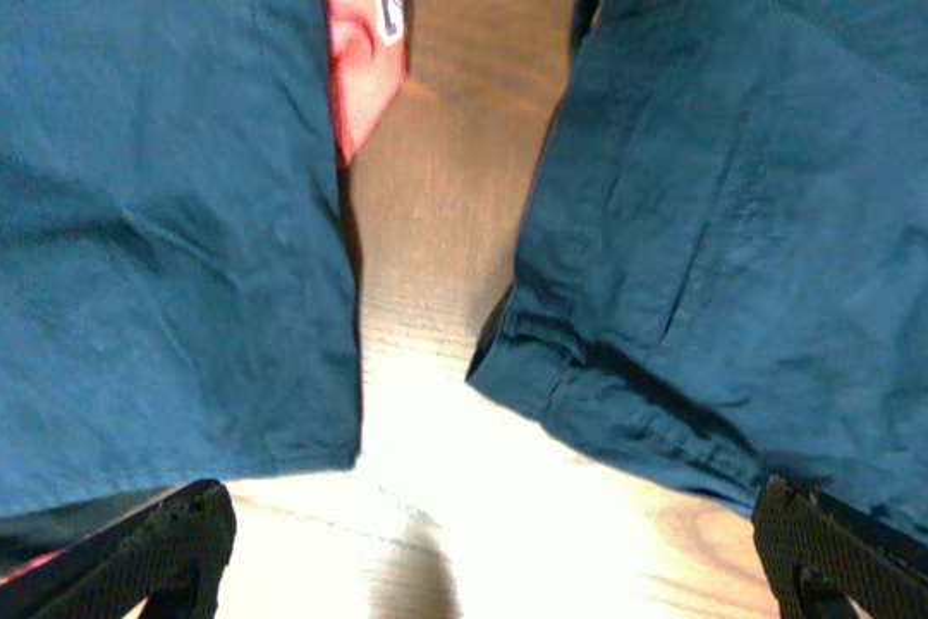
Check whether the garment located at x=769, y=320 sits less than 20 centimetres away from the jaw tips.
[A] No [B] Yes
[A] No
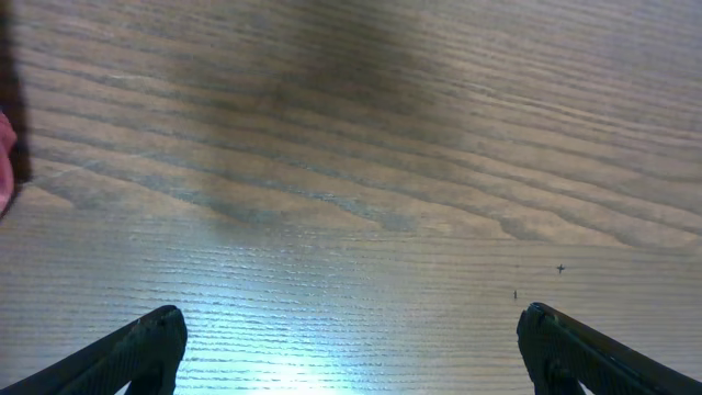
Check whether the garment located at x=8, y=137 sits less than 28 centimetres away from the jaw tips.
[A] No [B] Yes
[B] Yes
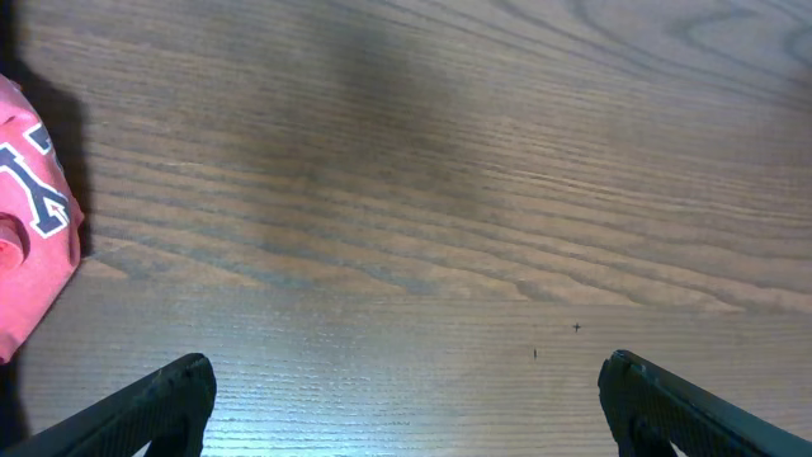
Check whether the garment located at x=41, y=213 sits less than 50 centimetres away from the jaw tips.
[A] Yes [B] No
[A] Yes
